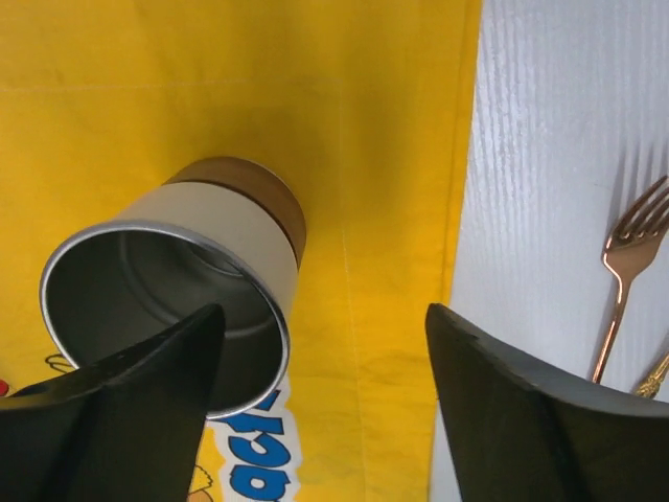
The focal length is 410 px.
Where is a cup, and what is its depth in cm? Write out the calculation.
Position in the image: (216, 235)
Edge pixels: (79, 232), (289, 312)
Span in pixels = √((289 - 79)² + (312 - 232)²) = 225 px
Actual span ≈ 6.6 cm
Depth = focal length · actual span / span in pixels = 410 · 6.6 / 225 = 12.0 cm
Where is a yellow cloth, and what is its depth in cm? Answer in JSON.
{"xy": [345, 94], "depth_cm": 16.5}
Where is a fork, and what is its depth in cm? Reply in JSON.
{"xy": [635, 237], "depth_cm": 18.7}
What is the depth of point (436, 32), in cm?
15.2
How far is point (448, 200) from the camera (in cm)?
18.4
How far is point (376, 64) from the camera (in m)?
0.158
